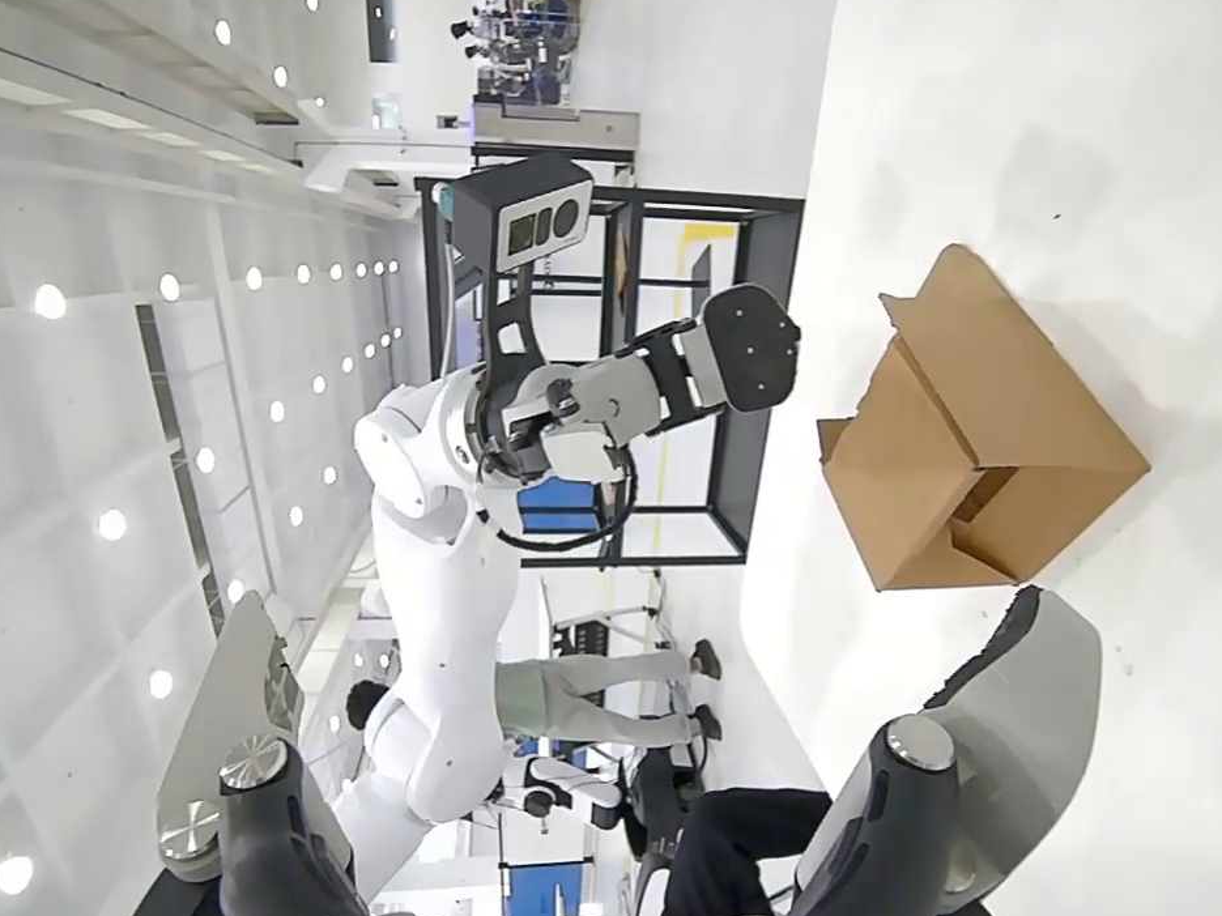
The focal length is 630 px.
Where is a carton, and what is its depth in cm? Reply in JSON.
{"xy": [980, 439], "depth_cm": 22.4}
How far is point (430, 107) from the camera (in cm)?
465.6
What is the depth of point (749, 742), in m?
2.373
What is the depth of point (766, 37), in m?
1.799
